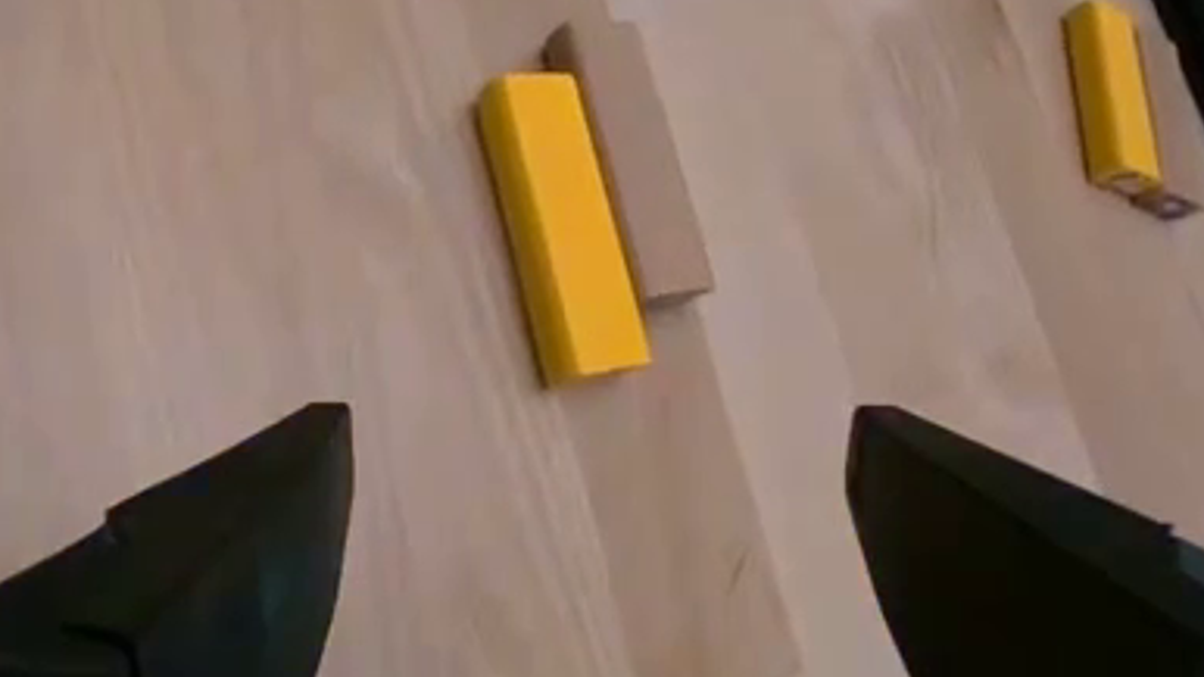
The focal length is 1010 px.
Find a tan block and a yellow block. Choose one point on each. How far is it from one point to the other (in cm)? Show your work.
Tan block: at (634, 160), depth ≈ 25.6 cm
Yellow block: at (559, 223), depth ≈ 23.8 cm
Gap across the image ≈ 2.6 cm
Depth gap = 25.6 - 23.8 = 1.8 cm
Total distance = √(gap across the image² + depth gap²) = √(2.6² + 1.8²) = 3.2 cm
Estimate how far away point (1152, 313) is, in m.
0.366
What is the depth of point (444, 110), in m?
0.250
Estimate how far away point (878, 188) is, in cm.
31.6
